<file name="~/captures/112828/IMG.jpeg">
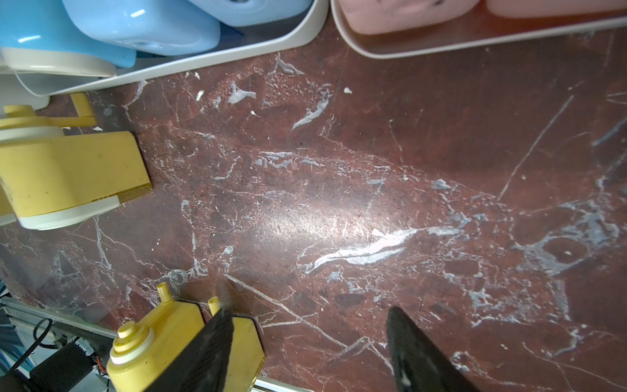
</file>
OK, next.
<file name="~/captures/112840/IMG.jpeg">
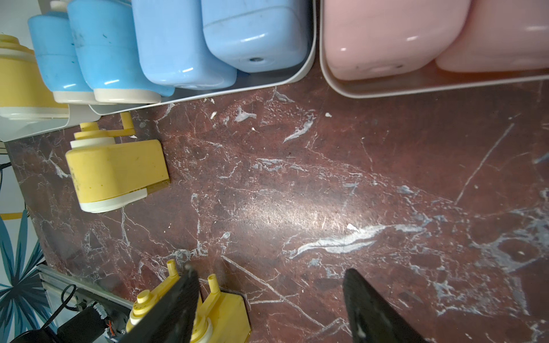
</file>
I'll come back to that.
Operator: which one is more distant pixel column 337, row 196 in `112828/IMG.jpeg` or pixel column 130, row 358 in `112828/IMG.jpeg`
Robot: pixel column 130, row 358 in `112828/IMG.jpeg`
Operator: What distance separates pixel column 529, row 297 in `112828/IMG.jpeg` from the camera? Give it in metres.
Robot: 0.153
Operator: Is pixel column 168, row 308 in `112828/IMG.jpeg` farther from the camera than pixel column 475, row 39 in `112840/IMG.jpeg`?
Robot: Yes.
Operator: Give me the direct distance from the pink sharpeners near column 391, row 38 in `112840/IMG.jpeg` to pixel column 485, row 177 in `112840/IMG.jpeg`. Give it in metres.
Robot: 0.134
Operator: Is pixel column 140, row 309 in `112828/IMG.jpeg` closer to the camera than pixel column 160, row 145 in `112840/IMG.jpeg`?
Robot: No.
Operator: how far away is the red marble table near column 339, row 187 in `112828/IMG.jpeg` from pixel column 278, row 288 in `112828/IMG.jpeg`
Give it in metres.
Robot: 0.121
